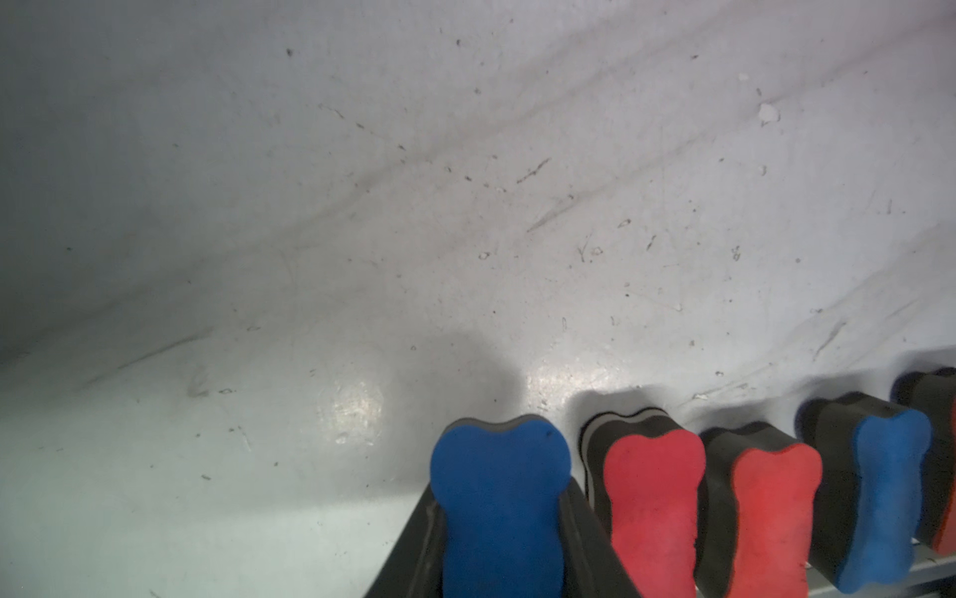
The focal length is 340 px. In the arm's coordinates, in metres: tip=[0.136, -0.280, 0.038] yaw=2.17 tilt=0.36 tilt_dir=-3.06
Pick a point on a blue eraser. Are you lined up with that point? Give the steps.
Blue eraser: at (499, 496)
Going straight down, the gripper lands at: (494, 490)
Gap right in the picture ≈ -0.001 m
Gap up in the picture ≈ 0.011 m
Picture right, in the arm's axes = (cos(yaw), sin(yaw)) = (cos(2.17), sin(2.17)) = (-0.564, 0.826)
Picture up, in the arm's axes = (-sin(yaw), cos(yaw)) = (-0.826, -0.564)
Move = gap right × picture right + gap up × picture up = -0.001 × (-0.564, 0.826) + 0.011 × (-0.826, -0.564) = (-0.009, -0.007) m
Target = tip + move = (0.136, -0.280) + (-0.009, -0.007) = (0.127, -0.287) m
Distance to move = √((-0.009)² + (-0.007)²) = 0.011 m
Lined up (within 0.02 m)? 0.011 < 0.02, so yes
